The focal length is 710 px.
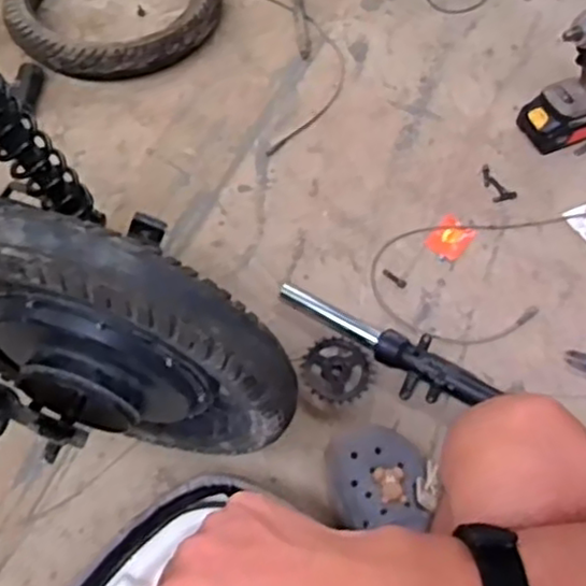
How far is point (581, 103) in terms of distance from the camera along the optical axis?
1.048 meters

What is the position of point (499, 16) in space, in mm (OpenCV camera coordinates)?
(390, -522, 1274)

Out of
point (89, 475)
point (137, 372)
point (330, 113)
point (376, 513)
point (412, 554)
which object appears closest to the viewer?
point (412, 554)

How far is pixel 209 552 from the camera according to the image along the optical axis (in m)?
0.352

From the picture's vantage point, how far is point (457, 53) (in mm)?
1211

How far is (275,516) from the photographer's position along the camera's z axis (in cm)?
36.4

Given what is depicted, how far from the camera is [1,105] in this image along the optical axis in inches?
22.93

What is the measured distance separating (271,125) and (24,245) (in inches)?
24.99

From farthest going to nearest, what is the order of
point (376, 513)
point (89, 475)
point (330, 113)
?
point (330, 113) > point (89, 475) > point (376, 513)

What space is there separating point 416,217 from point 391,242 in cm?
6.0

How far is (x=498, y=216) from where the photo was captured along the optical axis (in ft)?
3.435

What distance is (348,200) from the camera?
1.029 m

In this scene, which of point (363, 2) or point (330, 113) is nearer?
point (330, 113)

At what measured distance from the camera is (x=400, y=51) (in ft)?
4.014

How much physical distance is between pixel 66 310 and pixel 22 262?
0.077 m

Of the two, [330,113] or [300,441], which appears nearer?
[300,441]

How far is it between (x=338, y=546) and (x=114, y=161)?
873 mm

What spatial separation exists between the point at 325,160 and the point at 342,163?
0.093 feet

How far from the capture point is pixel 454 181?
1059 mm

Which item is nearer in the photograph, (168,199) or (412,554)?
(412,554)

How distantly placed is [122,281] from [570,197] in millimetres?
779

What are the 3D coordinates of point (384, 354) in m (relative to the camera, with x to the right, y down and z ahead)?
(0.116, 0.074, 0.910)

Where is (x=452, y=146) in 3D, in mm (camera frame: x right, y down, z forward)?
(246, -227, 1069)
